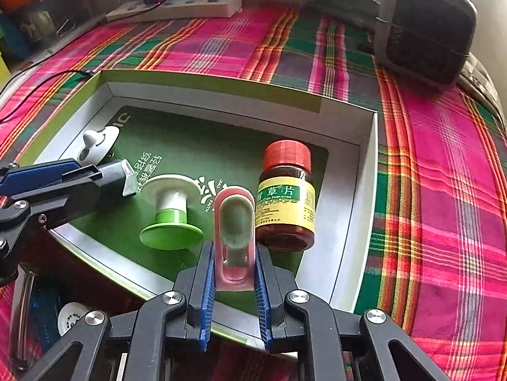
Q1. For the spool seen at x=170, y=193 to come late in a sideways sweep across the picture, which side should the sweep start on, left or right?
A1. Right.

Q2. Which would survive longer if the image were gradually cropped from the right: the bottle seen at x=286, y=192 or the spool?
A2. The spool.

